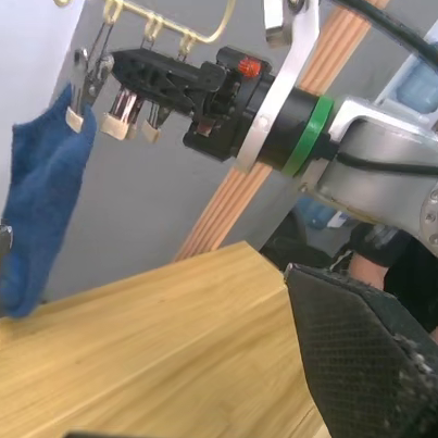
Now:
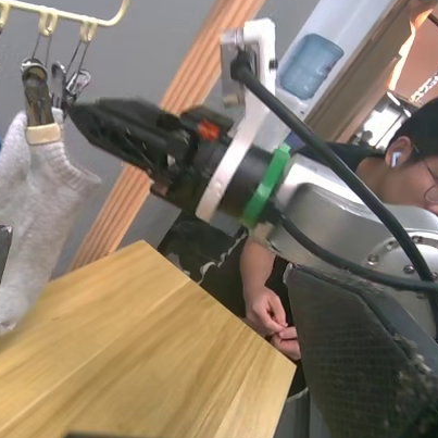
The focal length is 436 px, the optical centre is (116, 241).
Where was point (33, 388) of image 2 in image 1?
[141, 359]
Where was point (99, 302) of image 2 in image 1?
[202, 292]
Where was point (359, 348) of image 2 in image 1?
on the gripper
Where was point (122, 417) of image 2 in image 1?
[223, 398]
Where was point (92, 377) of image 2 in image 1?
[196, 358]
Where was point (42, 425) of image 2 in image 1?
[150, 392]
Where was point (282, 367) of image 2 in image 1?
hidden
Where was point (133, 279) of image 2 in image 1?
[235, 275]
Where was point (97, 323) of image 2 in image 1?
[200, 310]
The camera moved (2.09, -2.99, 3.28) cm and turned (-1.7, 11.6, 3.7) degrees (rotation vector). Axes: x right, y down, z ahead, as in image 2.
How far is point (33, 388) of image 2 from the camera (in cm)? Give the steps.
Match in image 1: (141, 359)
Lens distortion: small
Corrected for the turn = (141, 359) rotated by (1.7, -11.6, -3.7) degrees = (60, 347)
Disparity in y = 347 - 388 = -41 px
Pixels from centre = 347 - 241 = 106 px
Depth = (focal length * move down - pixels from centre * move ahead) / disparity = (436 * (-2.99) - 106 * 3.28) / (-41) = (-1303.64 - 347.68) / (-41) = -1651.32 / (-41) = 40.3 cm
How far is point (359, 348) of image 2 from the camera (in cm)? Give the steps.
Match in image 1: it moves with the camera, so can't triangulate
Depth ≈ 7.8 cm
